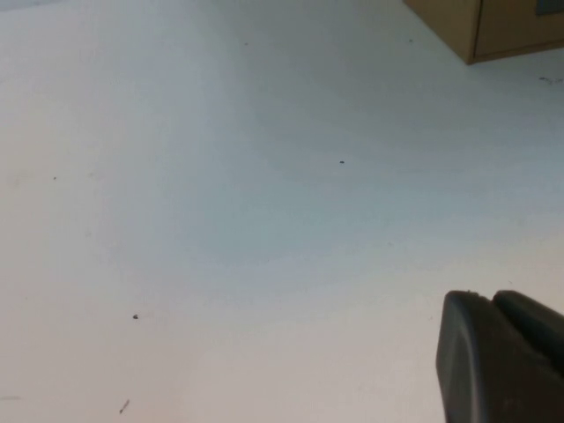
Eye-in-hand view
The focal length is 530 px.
[request] Compared with the surface at (x=31, y=333), is the surface at (x=416, y=162) closer to the camera? True or false?
[reply] false
[request] Q: distance between the box at (x=493, y=26) and the surface at (x=404, y=321)? Use cm.
[reply] About 23 cm, straight-line.
[request] What distance separates the box at (x=493, y=26) from the camera? Use cm.
[reply] About 36 cm from the camera.
[request] Tell me if the surface at (x=514, y=350) is farther away than the surface at (x=404, y=321). True or false?
[reply] false
[request] Where along the depth axis is the surface at (x=440, y=31), counting from the camera? Use cm.
[reply] The surface at (x=440, y=31) sits about 41 cm away.
[request] How far from the camera would you say the surface at (x=412, y=189) is? Use cm.
[reply] About 30 cm.
[request] I need the actual distance from the surface at (x=440, y=31) to the surface at (x=514, y=350), not the on-screen one. Use cm.
[reply] Approximately 37 cm.
[request] Please compute the straight-line distance between the surface at (x=31, y=333) and the surface at (x=412, y=189). Use cm.
[reply] Estimated: 21 cm.
